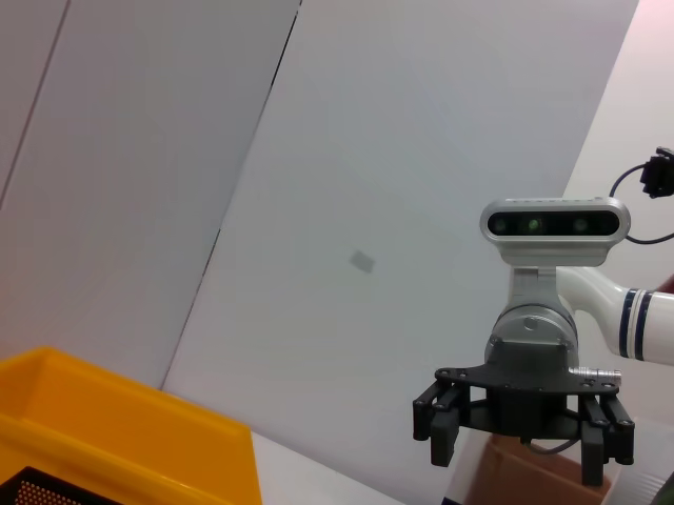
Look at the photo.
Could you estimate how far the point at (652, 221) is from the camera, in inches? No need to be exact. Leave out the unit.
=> 59
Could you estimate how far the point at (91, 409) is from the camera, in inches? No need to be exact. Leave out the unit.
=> 21
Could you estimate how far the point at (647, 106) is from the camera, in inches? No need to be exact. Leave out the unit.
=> 59
